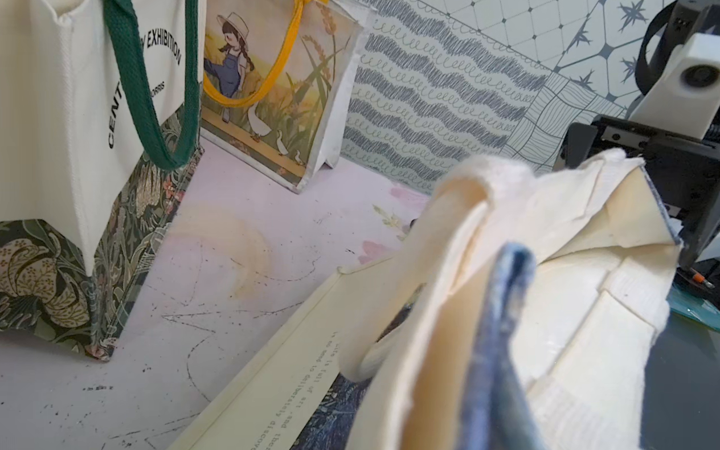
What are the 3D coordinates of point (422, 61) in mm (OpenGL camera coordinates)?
(111, 271, -715)

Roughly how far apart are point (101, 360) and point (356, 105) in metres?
0.604

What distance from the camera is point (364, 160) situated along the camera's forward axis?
830 mm

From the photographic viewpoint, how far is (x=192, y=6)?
37.9 centimetres

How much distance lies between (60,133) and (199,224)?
26.9 centimetres

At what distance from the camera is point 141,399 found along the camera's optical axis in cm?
29.2

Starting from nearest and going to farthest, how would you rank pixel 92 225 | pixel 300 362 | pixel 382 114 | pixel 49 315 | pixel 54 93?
pixel 54 93, pixel 92 225, pixel 49 315, pixel 300 362, pixel 382 114

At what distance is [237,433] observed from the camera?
29.7cm

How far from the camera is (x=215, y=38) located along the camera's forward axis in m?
0.550

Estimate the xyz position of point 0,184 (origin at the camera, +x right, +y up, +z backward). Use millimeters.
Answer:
(-221, 22, -235)

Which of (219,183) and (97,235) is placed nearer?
(97,235)

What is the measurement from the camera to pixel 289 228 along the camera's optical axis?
522 millimetres

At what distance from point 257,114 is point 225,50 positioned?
8.7 cm

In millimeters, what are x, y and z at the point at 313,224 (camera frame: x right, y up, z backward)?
(-67, -2, -549)

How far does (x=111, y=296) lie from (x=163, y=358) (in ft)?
0.215

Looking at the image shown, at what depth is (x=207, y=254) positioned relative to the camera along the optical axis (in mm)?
430

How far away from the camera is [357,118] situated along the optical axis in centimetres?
78.5

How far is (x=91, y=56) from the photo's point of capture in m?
0.215

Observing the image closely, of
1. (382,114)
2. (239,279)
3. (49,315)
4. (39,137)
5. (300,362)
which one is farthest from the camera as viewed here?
(382,114)

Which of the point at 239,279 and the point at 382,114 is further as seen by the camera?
the point at 382,114

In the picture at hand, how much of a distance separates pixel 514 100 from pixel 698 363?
555mm

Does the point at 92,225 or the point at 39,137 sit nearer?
the point at 39,137

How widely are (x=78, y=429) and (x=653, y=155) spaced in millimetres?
466
